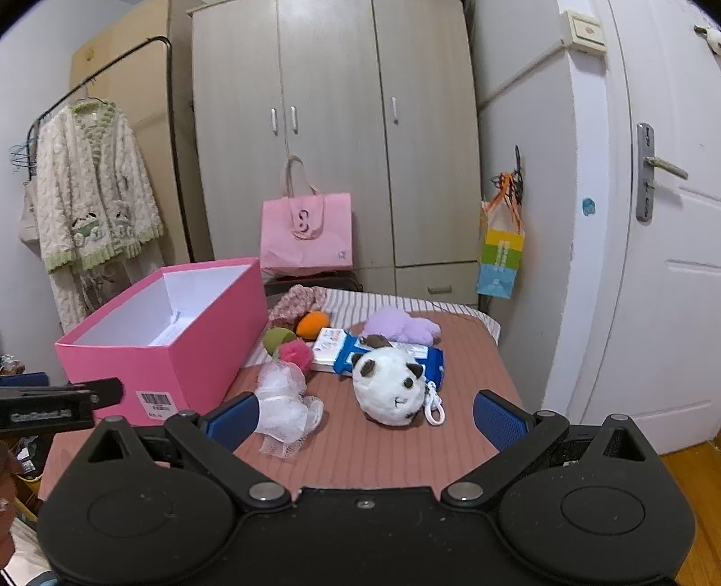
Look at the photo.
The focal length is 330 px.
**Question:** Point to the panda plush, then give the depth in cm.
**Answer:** 390,390, 29.8 cm

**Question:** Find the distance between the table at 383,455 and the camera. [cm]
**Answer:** ~28.7 cm.

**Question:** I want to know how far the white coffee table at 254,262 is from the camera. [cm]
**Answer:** Not found.

